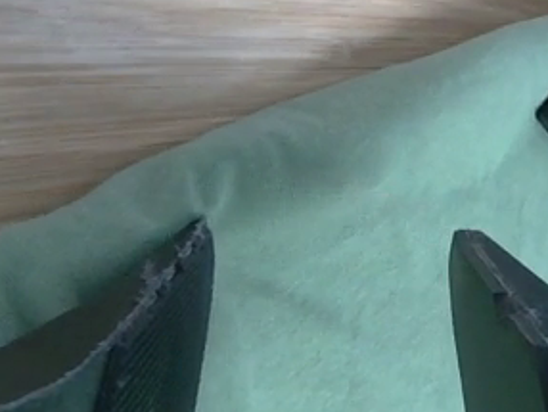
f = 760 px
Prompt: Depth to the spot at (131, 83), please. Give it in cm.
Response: 14.8 cm

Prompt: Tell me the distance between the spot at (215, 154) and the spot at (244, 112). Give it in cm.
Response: 1.5 cm

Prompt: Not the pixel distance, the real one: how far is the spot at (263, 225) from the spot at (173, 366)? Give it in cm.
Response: 6.5 cm

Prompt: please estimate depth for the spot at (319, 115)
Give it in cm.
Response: 17.3 cm

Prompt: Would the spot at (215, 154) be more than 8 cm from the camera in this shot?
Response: yes

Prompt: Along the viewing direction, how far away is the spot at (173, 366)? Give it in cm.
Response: 10.9 cm

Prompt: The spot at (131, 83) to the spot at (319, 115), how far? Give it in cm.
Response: 4.6 cm

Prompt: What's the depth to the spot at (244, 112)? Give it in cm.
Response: 16.8 cm

